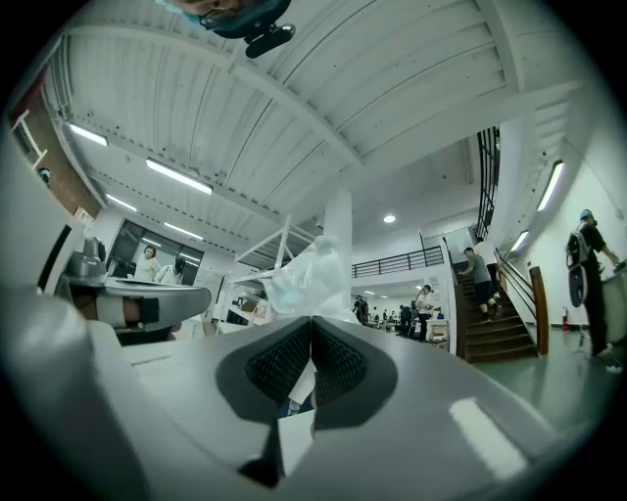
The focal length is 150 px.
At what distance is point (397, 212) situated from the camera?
637.0 cm

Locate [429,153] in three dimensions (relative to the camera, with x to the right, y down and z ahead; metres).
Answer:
(1.189, -0.950, 1.136)

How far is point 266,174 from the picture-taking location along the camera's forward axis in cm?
207.5

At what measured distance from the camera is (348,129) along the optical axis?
134.7 cm

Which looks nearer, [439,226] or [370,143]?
[370,143]

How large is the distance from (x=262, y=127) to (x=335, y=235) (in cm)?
151.5

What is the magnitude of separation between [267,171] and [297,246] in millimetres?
1235

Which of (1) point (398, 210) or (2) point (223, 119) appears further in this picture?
(1) point (398, 210)

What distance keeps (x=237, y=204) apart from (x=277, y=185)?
871 millimetres

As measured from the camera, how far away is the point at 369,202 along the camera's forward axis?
6072 mm

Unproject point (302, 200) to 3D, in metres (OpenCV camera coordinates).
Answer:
(-0.194, -0.797, 2.514)

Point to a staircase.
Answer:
(494,314)

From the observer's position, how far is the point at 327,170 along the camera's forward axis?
75.47 inches

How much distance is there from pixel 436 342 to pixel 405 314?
2.926 m

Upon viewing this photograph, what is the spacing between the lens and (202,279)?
4.522 meters

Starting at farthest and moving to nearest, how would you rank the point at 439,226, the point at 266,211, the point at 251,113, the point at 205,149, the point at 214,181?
1. the point at 439,226
2. the point at 266,211
3. the point at 214,181
4. the point at 205,149
5. the point at 251,113

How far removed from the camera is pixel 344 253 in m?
1.472

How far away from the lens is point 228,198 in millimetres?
2387
